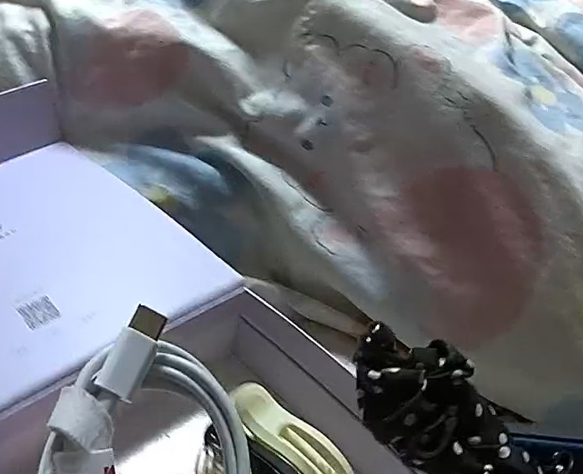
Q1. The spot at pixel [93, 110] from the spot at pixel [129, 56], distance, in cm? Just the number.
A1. 5.5

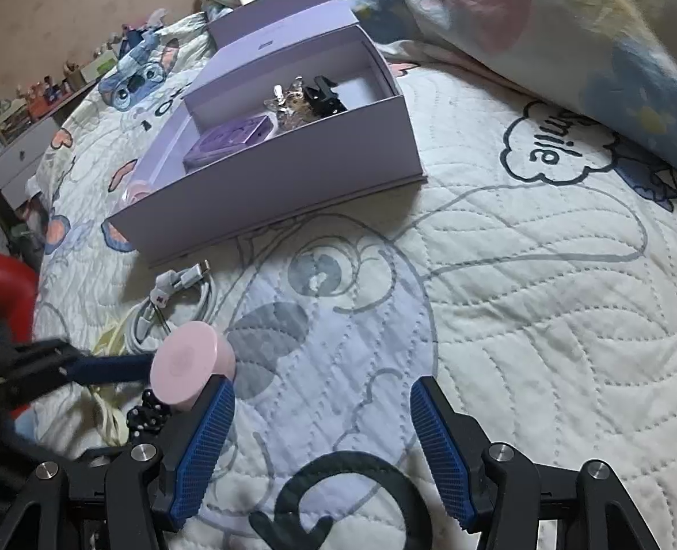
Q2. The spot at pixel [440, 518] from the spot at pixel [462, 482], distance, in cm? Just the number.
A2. 6.0

